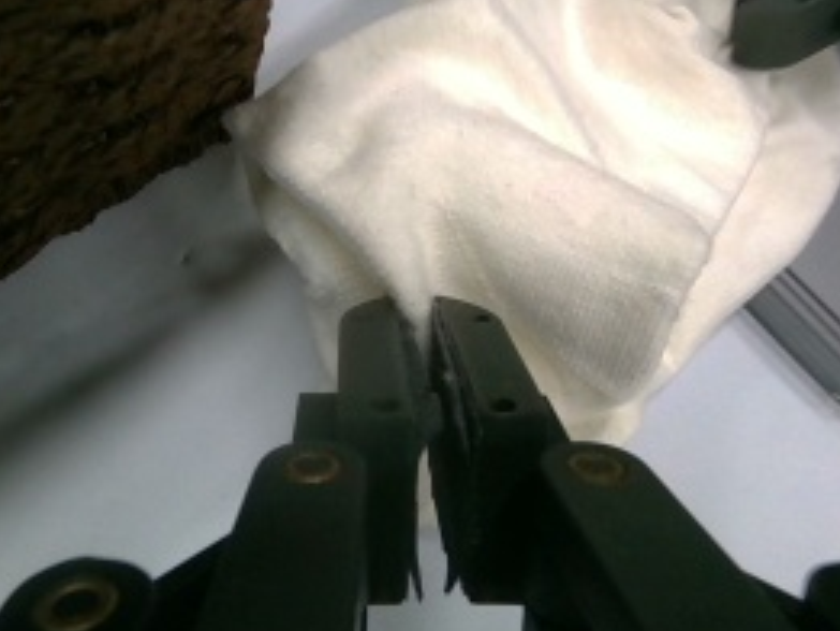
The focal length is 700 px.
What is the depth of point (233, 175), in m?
0.142
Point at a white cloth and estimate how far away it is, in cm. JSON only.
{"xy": [526, 156], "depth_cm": 10.9}
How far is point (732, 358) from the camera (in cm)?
15.7
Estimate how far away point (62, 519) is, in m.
0.112
